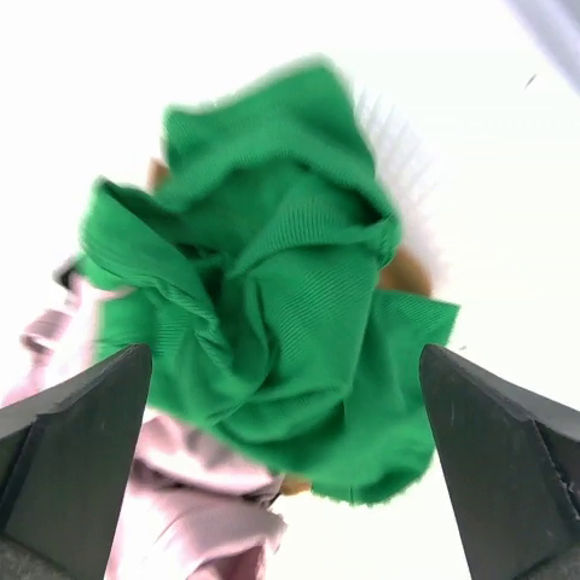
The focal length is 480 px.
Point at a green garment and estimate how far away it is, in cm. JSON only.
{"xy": [254, 254], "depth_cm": 20.1}
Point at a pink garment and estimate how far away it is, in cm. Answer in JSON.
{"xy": [195, 518], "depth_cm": 23.0}
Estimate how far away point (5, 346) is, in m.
0.33
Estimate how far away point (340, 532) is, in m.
0.34
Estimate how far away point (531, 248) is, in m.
0.30
